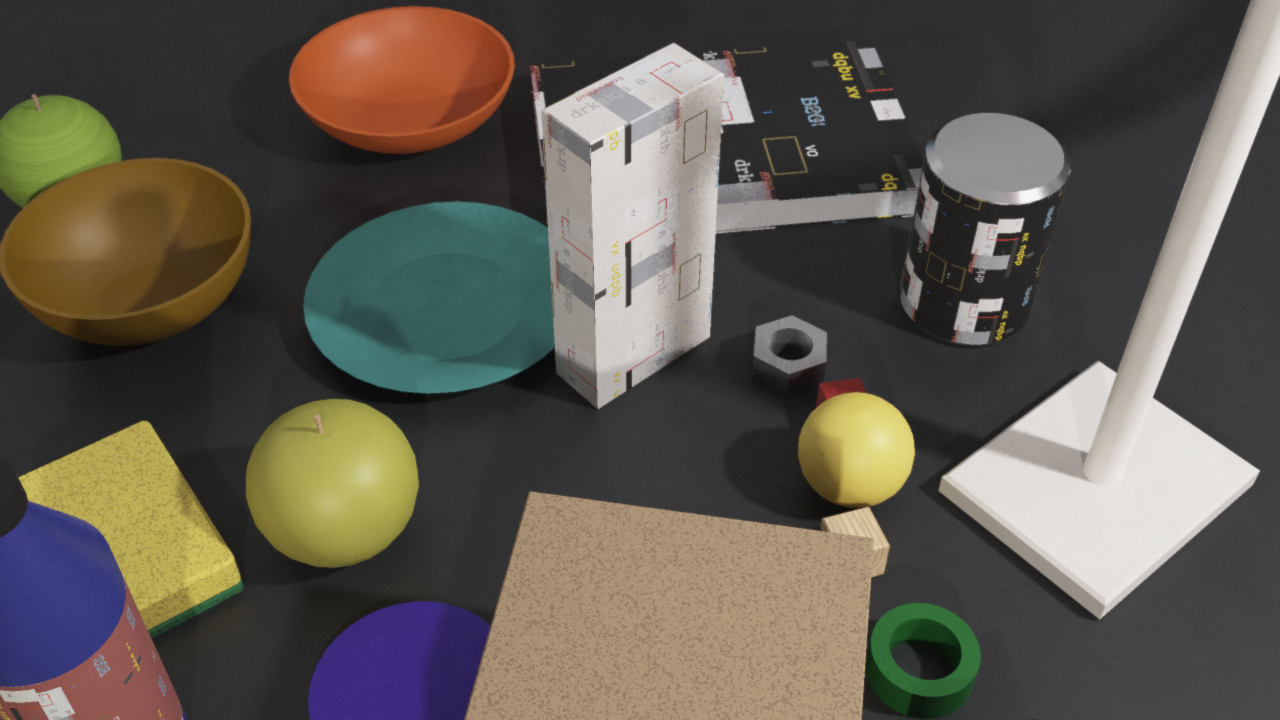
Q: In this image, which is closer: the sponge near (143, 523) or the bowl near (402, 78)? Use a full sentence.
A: Out of the sponge near (143, 523) and the bowl near (402, 78), closest to the camera is the sponge.
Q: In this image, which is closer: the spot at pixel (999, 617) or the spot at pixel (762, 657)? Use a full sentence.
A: Out of the spot at pixel (999, 617) and the spot at pixel (762, 657), closest to the camera is the spot at pixel (762, 657).
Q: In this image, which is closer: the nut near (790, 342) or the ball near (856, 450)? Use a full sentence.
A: Out of the nut near (790, 342) and the ball near (856, 450), closest to the camera is the ball.
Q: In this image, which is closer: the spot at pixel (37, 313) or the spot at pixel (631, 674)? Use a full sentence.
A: Out of the spot at pixel (37, 313) and the spot at pixel (631, 674), closest to the camera is the spot at pixel (631, 674).
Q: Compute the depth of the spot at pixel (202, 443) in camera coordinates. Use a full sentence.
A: Along the camera's viewing axis, the spot at pixel (202, 443) is 73.7 centimetres out.
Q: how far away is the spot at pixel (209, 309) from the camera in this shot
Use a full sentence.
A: The distance from the camera to the spot at pixel (209, 309) is 76.6 centimetres.
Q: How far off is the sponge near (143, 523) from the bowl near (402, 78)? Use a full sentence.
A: As the crow flies, the bowl near (402, 78) to the sponge near (143, 523) is 39.8 centimetres.
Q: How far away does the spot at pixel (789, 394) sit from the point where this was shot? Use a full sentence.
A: The spot at pixel (789, 394) has a depth from the camera of 75.7 centimetres.
